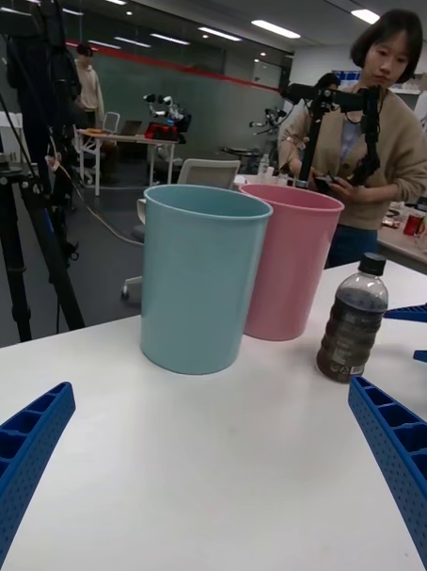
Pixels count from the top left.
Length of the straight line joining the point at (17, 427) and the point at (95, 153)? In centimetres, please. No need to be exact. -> approx. 429cm
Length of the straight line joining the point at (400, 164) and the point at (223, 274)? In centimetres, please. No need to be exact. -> approx. 109cm
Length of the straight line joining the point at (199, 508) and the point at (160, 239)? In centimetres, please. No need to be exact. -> approx. 25cm
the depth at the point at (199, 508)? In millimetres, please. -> approx. 304mm
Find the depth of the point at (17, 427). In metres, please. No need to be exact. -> approx. 0.12m
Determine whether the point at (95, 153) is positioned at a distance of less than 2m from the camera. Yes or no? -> no
